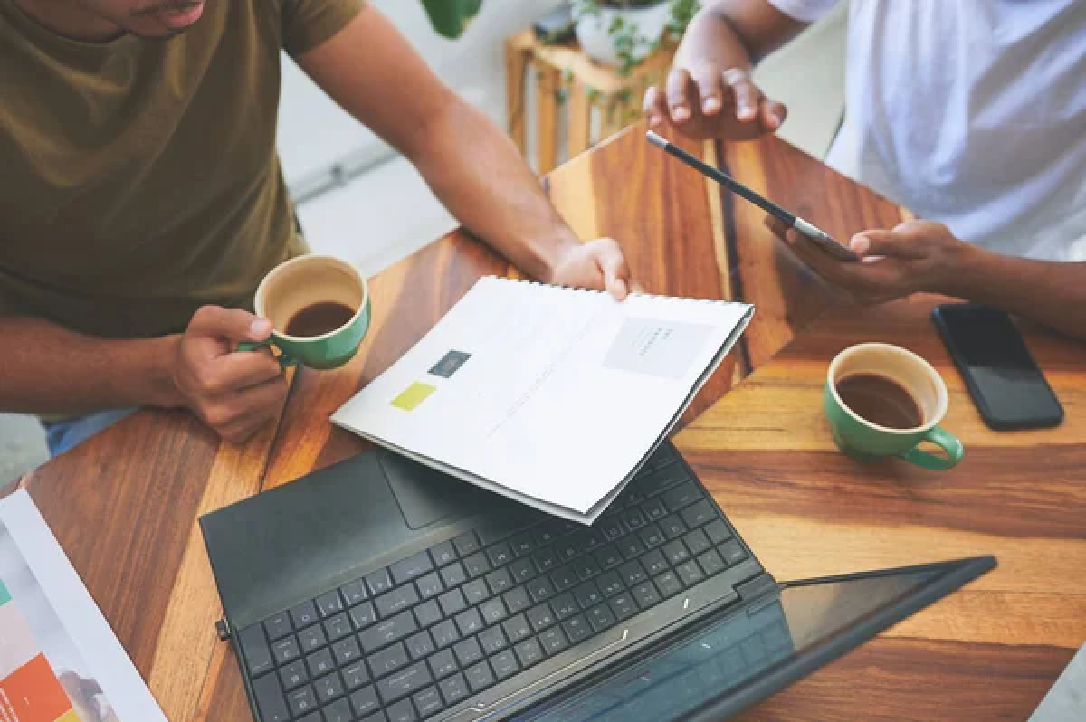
How far into the scene is the spiral binding at (x=605, y=292), counting from the camera? Measure in centimetres. No need to be exact.

73

How far into the scene is the laptop trackpad at (x=428, y=493), counting from the camera? Measure in centimetres. No need to be exact.

66

How far into the scene is the green mug at (x=889, y=437), counting from the camera? Measure in centimetres. No need to be exact.

64

How far into the scene is point (x=265, y=552), counting from the camera? Measure in centimetres. No need to be exact.

63

How far into the scene is the spiral notebook at (x=545, y=389), counting from the camera? Measure in centimetres. No need to be exact.

68

How far into the scene is the black smartphone at (x=998, y=368), counting from the camera? Measure in centimetres. No need to be exact.

72

What is the distance between the camera and point (x=876, y=46)? Measure in centimetres. No need to be exact.

100

